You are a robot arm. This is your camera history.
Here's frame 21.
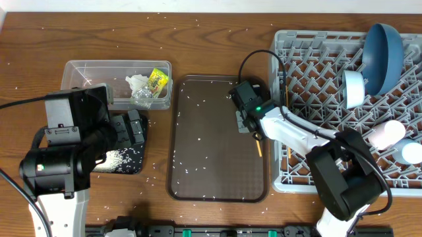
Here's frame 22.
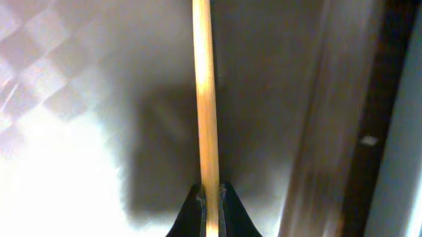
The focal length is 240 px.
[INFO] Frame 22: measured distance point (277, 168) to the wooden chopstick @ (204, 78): 0.046 meters
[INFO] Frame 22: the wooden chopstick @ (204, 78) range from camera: 0.089 meters
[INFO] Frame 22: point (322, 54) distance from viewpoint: 0.091 meters
